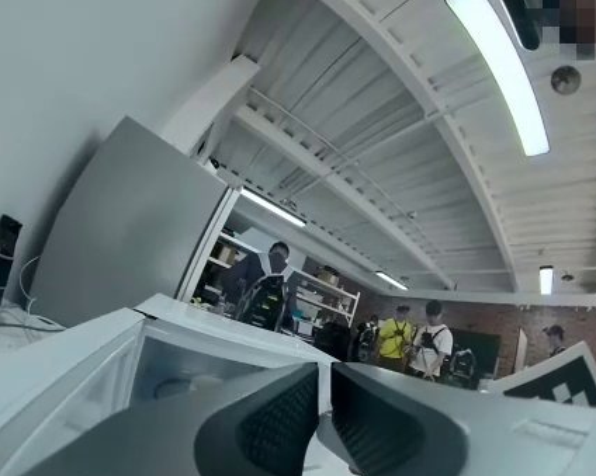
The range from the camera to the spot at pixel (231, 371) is 52.2 cm.
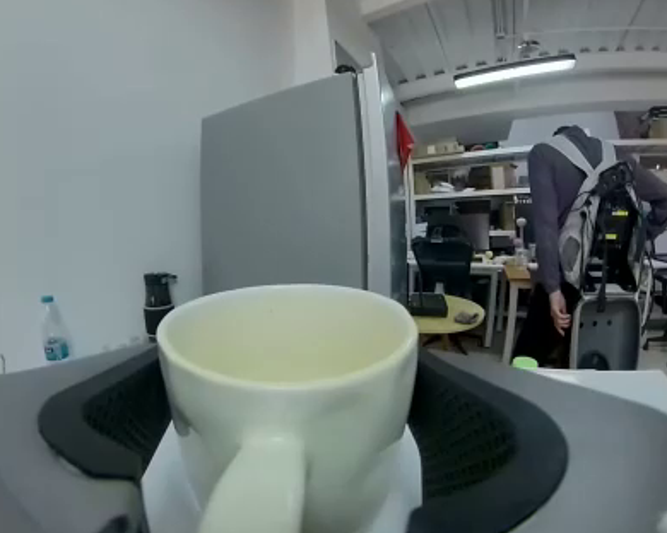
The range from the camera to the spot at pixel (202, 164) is 64.1 cm.
